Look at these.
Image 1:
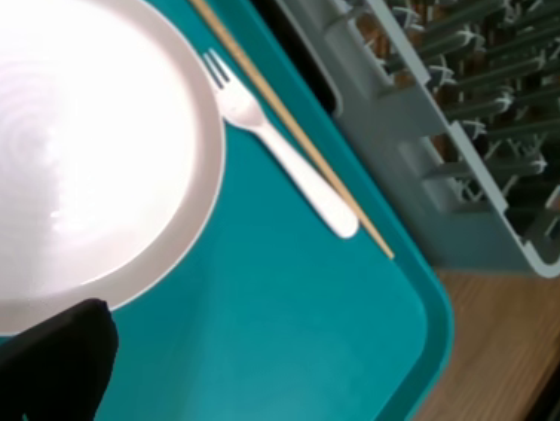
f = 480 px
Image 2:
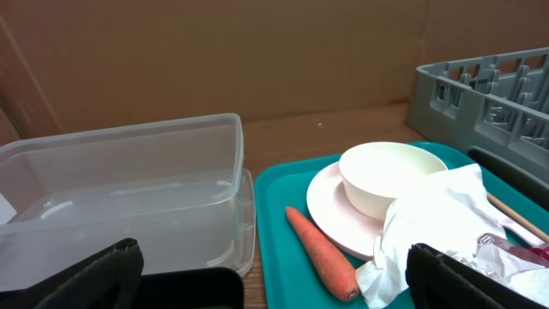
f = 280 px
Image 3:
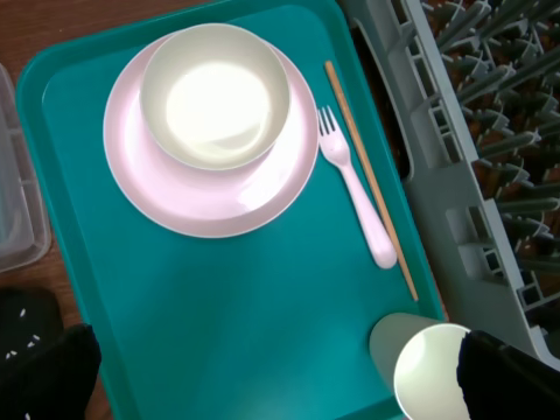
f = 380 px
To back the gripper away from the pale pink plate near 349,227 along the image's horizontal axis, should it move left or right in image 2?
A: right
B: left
B
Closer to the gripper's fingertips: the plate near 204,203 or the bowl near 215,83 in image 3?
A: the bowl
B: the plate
B
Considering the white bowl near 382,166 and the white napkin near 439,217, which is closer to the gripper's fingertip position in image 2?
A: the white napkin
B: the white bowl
A
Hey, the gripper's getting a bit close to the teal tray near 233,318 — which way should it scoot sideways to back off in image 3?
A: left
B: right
B
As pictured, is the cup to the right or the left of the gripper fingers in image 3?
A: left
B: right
B
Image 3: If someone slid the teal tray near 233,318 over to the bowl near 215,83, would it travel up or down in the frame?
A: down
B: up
B
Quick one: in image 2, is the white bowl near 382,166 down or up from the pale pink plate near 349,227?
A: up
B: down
A
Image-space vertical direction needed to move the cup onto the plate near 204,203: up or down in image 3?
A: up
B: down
A
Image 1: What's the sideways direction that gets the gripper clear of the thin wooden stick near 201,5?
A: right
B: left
A
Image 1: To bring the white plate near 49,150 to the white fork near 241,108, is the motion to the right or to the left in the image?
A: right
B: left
A
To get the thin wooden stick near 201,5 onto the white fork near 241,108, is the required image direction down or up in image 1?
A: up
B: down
B
